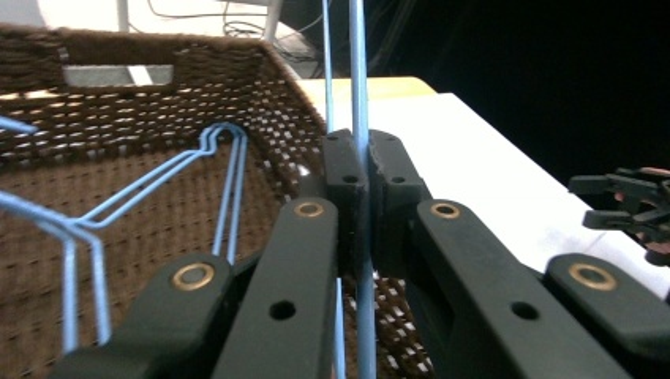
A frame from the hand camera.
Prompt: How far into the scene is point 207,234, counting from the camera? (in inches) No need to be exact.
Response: ~12 inches.

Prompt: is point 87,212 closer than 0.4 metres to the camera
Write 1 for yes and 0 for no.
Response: 1

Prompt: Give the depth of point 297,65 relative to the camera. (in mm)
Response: ~2048 millimetres.

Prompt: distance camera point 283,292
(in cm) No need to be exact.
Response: ~6 centimetres.

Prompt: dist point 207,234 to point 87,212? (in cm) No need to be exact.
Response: ~10 centimetres.

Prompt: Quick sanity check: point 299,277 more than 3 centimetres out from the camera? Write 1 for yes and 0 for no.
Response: 1

